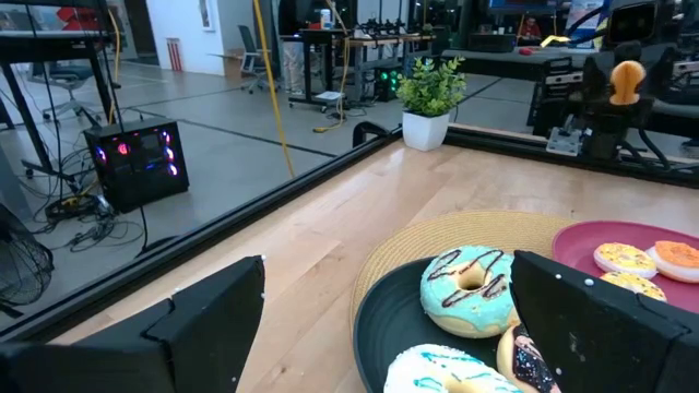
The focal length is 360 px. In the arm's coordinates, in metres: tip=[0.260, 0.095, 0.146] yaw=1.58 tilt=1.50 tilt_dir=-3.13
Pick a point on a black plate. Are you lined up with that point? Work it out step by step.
Black plate: at (394, 326)
Going straight down, the gripper lands: below the image
Error right in the image ≈ 0.027 m
Error up in the image ≈ 0.119 m
Image right, in the arm's axes = (cos(yaw), sin(yaw)) = (cos(1.58), sin(1.58)) = (-0.009, 1.000)
Image up, in the arm's axes = (-sin(yaw), cos(yaw)) = (-1.000, -0.009)
Move = error right × image right + error up × image up = 0.027 × (-0.009, 1.000) + 0.119 × (-1.000, -0.009) = (-0.119, 0.026) m
Goal = tip + move = (0.260, 0.095) + (-0.119, 0.026) = (0.141, 0.121) m
Distance to move = √((-0.119)² + 0.026²) = 0.122 m
Lined up (within 0.02 m)? 0.122 ≥ 0.02, so no
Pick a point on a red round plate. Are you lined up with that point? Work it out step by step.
Red round plate: at (579, 238)
Going straight down, the gripper lands: below the image
Error right in the image ≈ 0.238 m
Error up in the image ≈ 0.238 m
Image right, in the arm's axes = (cos(yaw), sin(yaw)) = (cos(1.58), sin(1.58)) = (-0.009, 1.000)
Image up, in the arm's axes = (-sin(yaw), cos(yaw)) = (-1.000, -0.009)
Move = error right × image right + error up × image up = 0.238 × (-0.009, 1.000) + 0.238 × (-1.000, -0.009) = (-0.240, 0.236) m
Goal = tip + move = (0.260, 0.095) + (-0.240, 0.236) = (0.020, 0.331) m
Distance to move = √((-0.240)² + 0.236²) = 0.337 m
Lined up (within 0.02 m)? 0.337 ≥ 0.02, so no
